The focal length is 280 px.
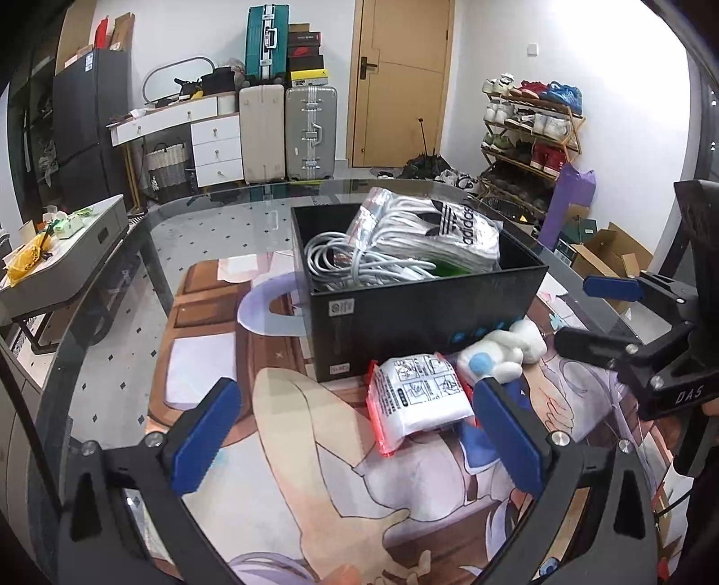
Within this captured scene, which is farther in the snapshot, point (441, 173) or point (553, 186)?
point (441, 173)

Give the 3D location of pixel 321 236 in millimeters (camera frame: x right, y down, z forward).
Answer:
(-32, -54, 232)

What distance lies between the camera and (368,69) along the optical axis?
1.730m

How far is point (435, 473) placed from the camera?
0.132m

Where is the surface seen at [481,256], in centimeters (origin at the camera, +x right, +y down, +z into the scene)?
(9.0, -3.1, 18.6)

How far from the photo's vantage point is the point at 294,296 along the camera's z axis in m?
0.243

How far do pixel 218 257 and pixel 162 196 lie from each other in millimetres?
1940

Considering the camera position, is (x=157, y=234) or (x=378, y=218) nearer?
(x=378, y=218)

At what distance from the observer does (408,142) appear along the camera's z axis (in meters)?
2.278

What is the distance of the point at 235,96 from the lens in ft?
4.351

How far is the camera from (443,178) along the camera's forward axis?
193.8 cm

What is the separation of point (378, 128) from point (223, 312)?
2.470 metres

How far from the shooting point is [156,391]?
0.152 meters

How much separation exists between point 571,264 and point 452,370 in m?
1.391

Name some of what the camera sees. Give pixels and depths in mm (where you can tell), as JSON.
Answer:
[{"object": "illustrated mat", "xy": [315, 450], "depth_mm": 140}, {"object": "shoe rack", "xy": [530, 131], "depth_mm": 1120}, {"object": "table stand suitcases", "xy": [288, 131], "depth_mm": 1560}, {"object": "black box", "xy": [418, 315], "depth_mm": 163}, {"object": "glass table", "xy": [113, 279]}, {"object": "wooden door", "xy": [400, 81], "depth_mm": 1856}]

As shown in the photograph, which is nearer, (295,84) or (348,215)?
(348,215)

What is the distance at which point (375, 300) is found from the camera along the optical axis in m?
0.146

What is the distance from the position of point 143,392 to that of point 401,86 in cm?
269.8
